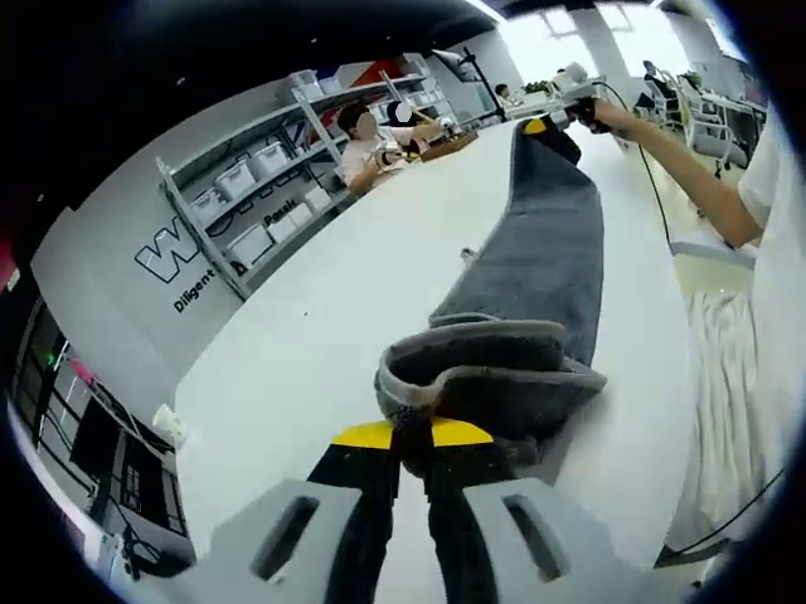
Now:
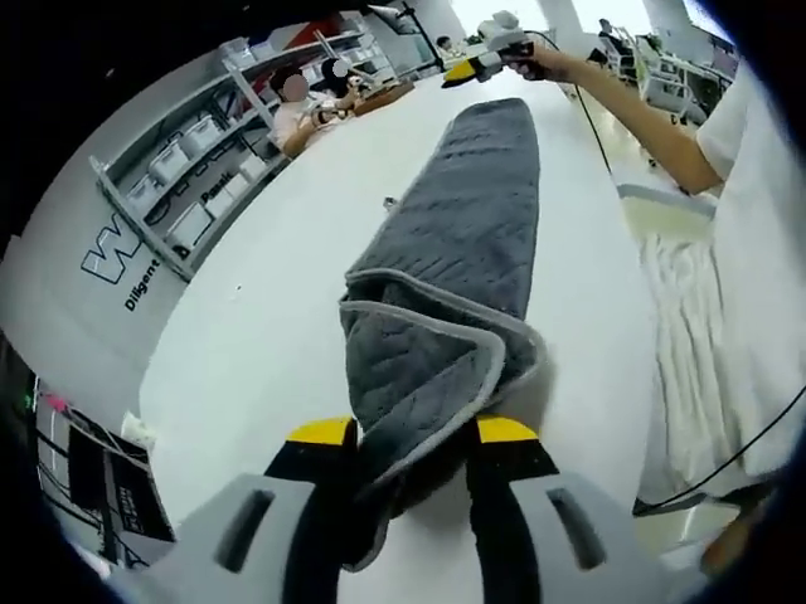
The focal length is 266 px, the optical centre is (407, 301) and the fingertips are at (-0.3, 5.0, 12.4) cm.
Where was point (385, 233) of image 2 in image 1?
[465, 283]
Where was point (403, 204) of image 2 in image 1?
[481, 256]
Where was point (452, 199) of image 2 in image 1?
[527, 256]
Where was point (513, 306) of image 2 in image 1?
[580, 358]
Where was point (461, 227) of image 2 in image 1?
[535, 283]
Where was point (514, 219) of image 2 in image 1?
[582, 279]
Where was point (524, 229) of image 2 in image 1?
[591, 288]
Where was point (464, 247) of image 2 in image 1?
[538, 302]
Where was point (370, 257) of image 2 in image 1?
[451, 304]
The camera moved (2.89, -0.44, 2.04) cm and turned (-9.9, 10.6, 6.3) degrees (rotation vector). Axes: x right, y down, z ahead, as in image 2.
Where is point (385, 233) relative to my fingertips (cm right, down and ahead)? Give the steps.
In image 1: (465, 283)
Lens distortion: small
Without the rotation = (465, 283) rotated by (9.9, -10.6, -6.3) degrees = (411, 233)
Shift in x = 411 - 385 = 26 px
Pixels from centre = 411 - 407 = 4 px
Depth = (focal length · move right - pixels from centre · move ahead) / shift = (266 · 2.89 - 4 · 2.04) / 26 = (768.74 - 8.16) / 26 = 760.58 / 26 = 29.3 cm
Right of the camera ≈ -2.5 cm
Down from the camera ≈ -7.7 cm
From the fingertips = (right, down, depth) - fingertips = (-2.5, -7.7, 29.3) - (-0.3, 5.0, 12.4) = (-2.2, -12.7, 16.9) cm
Between the fingers? no
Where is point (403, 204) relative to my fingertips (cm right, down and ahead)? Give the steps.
In image 1: (481, 256)
Lens distortion: too large to triangulate
Depth ≈ 32.1 cm
Right of the camera ≈ -0.5 cm
Down from the camera ≈ -12.3 cm
From the fingertips = (right, down, depth) - fingertips = (-0.5, -12.3, 32.1) - (-0.3, 5.0, 12.4) = (-0.2, -17.3, 19.7) cm
Between the fingers? no
